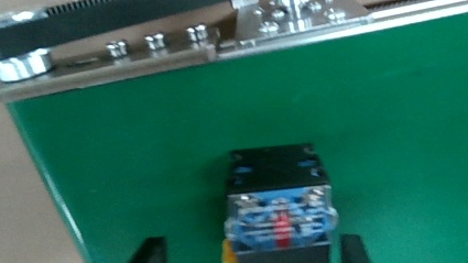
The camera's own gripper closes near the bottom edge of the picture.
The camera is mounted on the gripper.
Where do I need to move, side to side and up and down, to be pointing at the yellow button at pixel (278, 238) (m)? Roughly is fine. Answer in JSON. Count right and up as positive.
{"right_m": 0.01, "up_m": 0.02}
